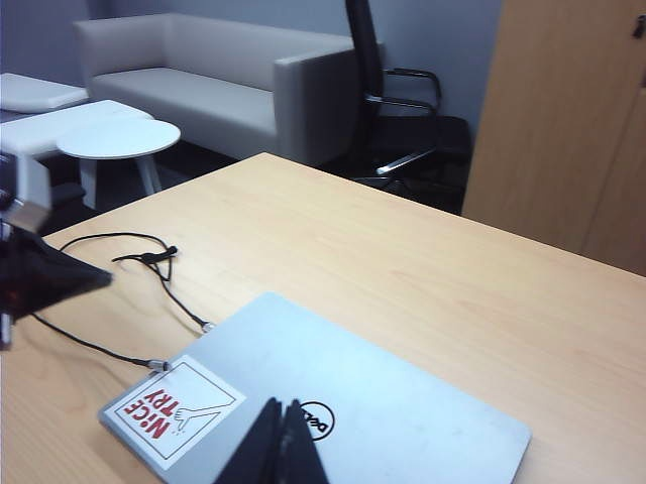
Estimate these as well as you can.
> The distance from the gripper fingertips to the laptop seen at (384, 402) is what?
about 14.1in
